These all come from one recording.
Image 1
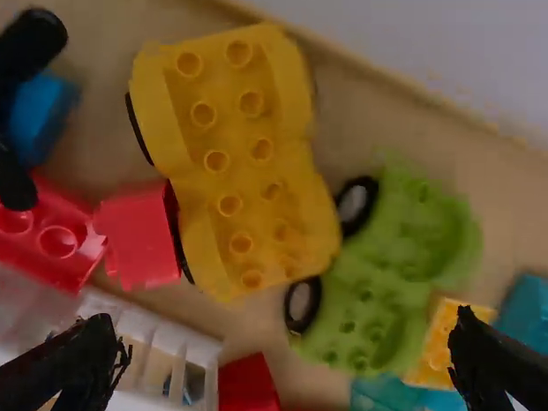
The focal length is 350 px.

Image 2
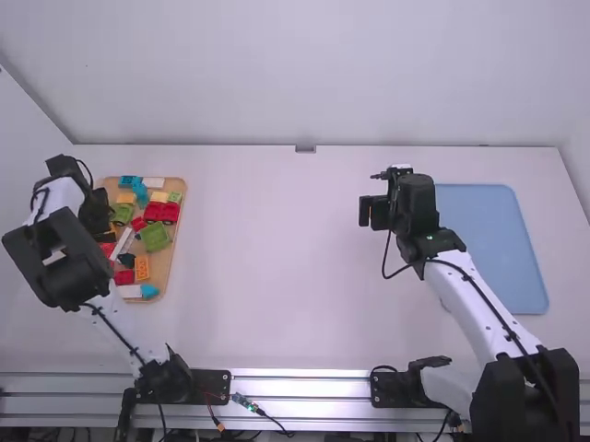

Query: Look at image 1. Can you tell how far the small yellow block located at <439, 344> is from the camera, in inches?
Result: 6.7 inches
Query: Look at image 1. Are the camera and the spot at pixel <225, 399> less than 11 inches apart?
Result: Yep
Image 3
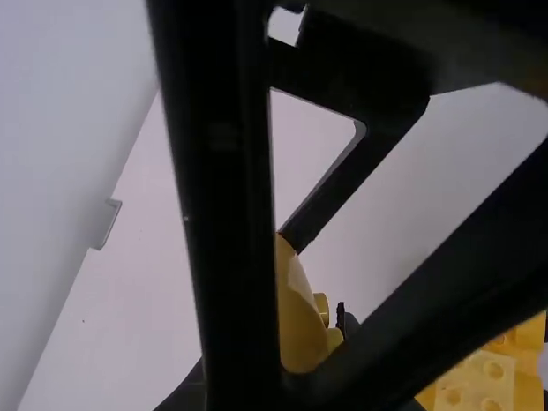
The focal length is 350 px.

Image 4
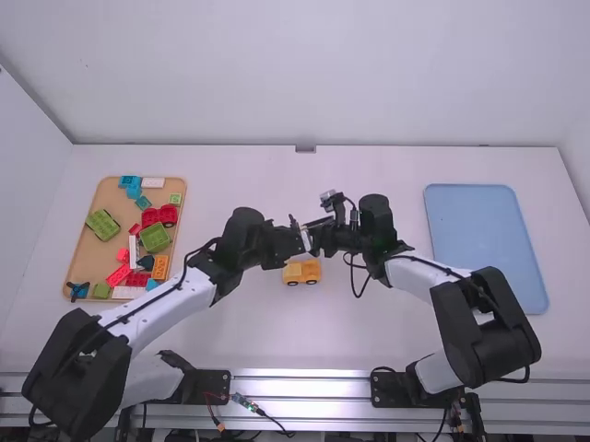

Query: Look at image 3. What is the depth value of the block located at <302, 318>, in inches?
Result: 2.9 inches
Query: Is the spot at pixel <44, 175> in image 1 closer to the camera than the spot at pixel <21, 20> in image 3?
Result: Yep
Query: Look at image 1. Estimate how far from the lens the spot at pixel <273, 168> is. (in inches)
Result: 4.8 inches
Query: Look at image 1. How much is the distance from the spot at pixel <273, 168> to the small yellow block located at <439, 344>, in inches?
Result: 5.0 inches
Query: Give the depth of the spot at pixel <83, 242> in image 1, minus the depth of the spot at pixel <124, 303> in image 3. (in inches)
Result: -9.4 inches
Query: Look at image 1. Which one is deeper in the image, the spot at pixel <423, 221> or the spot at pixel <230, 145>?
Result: The spot at pixel <423, 221>
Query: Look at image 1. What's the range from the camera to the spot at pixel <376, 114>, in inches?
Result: 5.9 inches
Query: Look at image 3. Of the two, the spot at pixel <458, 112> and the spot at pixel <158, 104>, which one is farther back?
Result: The spot at pixel <158, 104>
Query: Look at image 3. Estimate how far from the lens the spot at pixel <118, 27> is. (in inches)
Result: 18.0 inches
